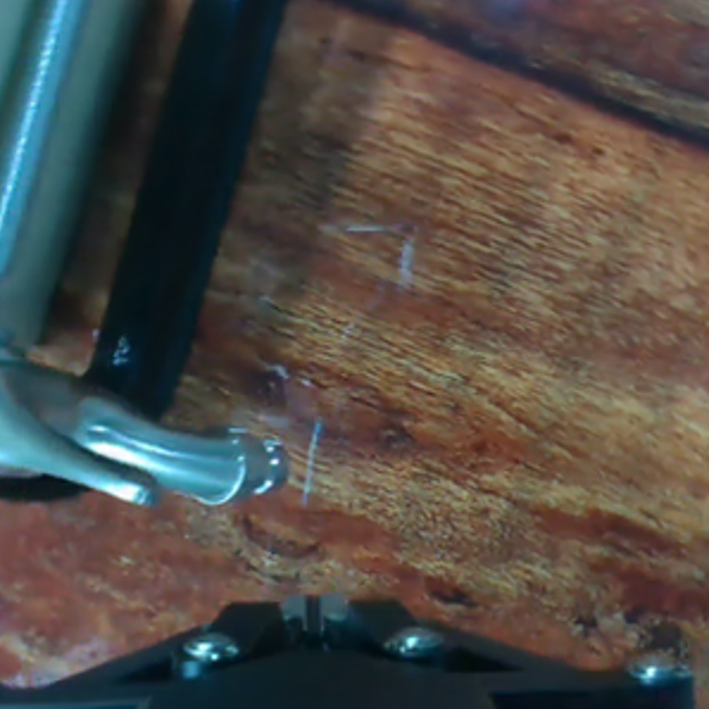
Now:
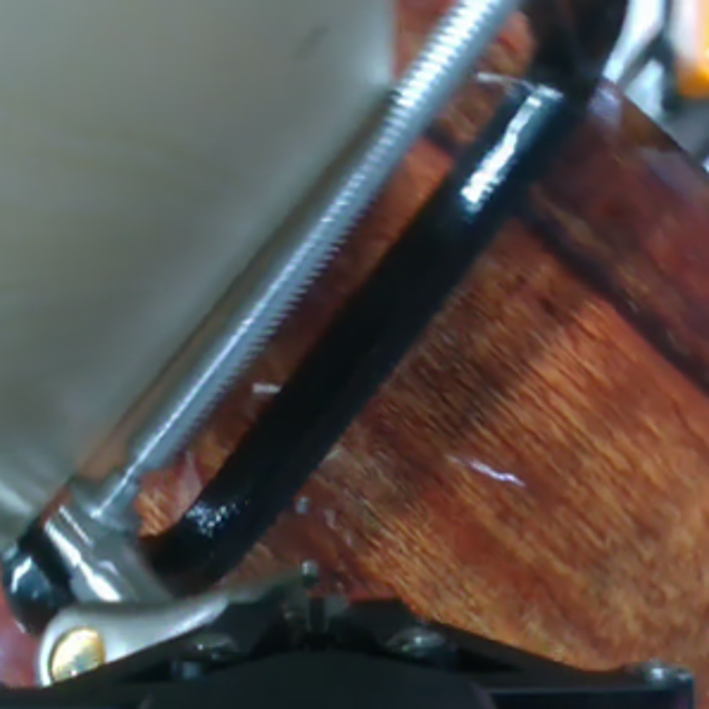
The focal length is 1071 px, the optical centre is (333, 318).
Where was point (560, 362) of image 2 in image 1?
[388, 102]
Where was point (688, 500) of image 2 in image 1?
[549, 179]
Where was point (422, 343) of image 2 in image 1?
[259, 136]
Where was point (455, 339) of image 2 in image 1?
[287, 119]
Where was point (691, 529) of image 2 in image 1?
[561, 203]
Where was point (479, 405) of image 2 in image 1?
[331, 170]
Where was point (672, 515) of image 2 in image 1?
[539, 198]
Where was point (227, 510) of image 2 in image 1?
[129, 337]
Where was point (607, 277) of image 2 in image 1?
[401, 7]
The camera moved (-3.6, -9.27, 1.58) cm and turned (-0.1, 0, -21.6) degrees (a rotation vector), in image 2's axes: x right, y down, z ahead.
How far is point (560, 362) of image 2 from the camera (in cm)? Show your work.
In image 1: (388, 102)
Lens distortion: small
Corrected for the turn = (388, 102) rotated by (0.1, 0, 21.6) degrees = (464, 136)
Disparity in y = 136 − 362 = -226 px
Pixels from centre = 136 − 318 = -182 px
Depth = (focal length × move down − pixels from centre × move ahead) / disparity = (1071 × (-9.27) − (-182) × 1.58) / (-226) = (-9928.17 − (-287.56)) / (-226) = -9640.61 / (-226) = 42.7 cm
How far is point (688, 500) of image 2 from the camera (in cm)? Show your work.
In image 1: (549, 179)
Lens distortion: small
Corrected for the turn = (549, 179) rotated by (0.1, 0, 21.6) degrees = (585, 266)
Disparity in y = 266 − 500 = -234 px
Pixels from centre = 266 − 318 = -52 px
Depth = (focal length × move down − pixels from centre × move ahead) / disparity = (1071 × (-9.27) − (-52) × 1.58) / (-234) = (-9928.17 − (-82.16)) / (-234) = -9846.01 / (-234) = 42.1 cm
